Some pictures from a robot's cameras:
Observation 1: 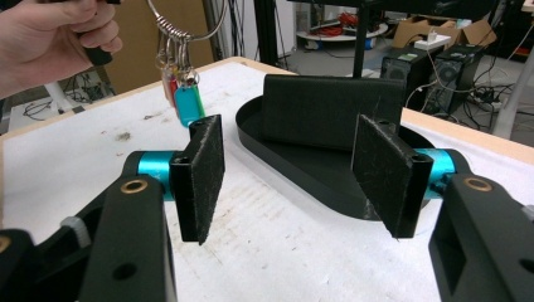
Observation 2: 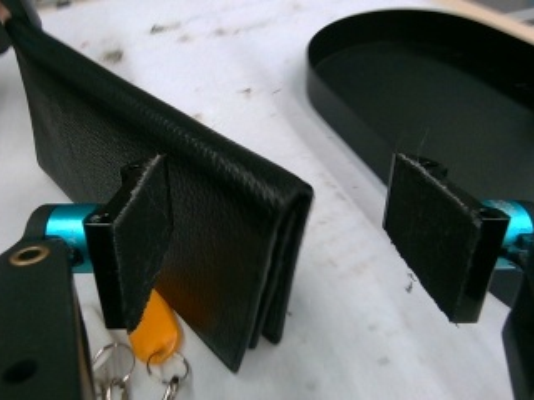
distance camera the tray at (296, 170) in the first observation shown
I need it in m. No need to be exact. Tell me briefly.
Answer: Somewhere near 0.31 m.
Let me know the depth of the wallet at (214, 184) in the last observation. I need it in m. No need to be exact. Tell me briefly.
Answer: Looks like 0.11 m.
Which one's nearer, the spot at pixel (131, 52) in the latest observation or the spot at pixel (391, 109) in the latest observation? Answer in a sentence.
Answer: The spot at pixel (391, 109) in the latest observation is nearer the lens.
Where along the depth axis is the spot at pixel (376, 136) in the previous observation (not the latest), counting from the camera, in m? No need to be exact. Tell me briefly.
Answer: Approximately 0.10 m.
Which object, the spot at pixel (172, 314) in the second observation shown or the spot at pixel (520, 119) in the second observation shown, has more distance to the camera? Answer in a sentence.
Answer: The spot at pixel (520, 119) in the second observation shown is further.
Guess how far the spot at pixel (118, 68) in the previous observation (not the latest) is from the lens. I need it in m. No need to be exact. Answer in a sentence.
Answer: It's 1.70 m away.
